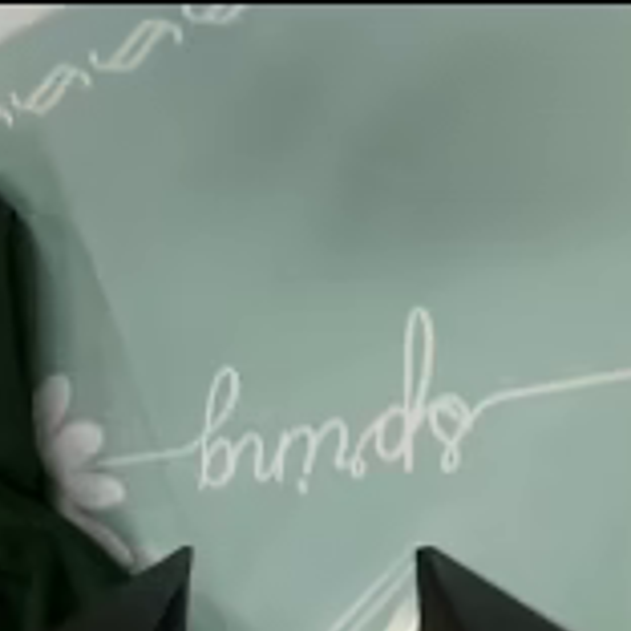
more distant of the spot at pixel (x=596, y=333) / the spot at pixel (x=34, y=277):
the spot at pixel (x=34, y=277)
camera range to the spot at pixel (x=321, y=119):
24.5 centimetres
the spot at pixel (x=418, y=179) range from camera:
23.7 centimetres
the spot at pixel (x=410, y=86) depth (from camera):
23.1 centimetres
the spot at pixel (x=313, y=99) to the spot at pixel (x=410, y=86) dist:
2.7 centimetres
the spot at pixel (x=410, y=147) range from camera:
23.6 centimetres
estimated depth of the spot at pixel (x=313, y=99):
24.4 centimetres
